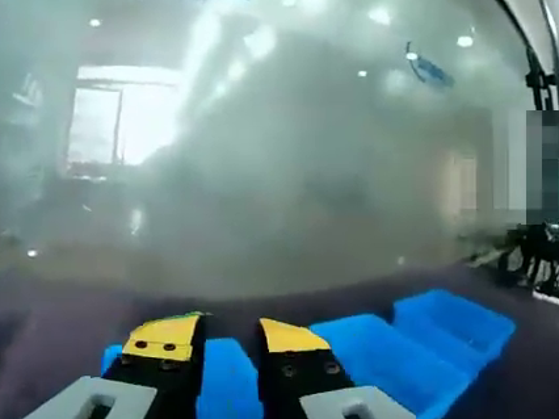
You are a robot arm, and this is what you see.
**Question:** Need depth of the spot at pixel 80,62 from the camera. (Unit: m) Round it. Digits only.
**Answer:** 0.29

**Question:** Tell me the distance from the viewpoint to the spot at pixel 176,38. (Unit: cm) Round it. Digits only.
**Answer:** 34

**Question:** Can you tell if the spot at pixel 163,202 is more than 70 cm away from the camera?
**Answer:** No

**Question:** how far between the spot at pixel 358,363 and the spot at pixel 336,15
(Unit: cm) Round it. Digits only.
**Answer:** 58

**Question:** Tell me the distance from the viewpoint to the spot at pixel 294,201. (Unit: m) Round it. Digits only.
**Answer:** 0.47

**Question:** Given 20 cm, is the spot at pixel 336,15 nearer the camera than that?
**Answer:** No

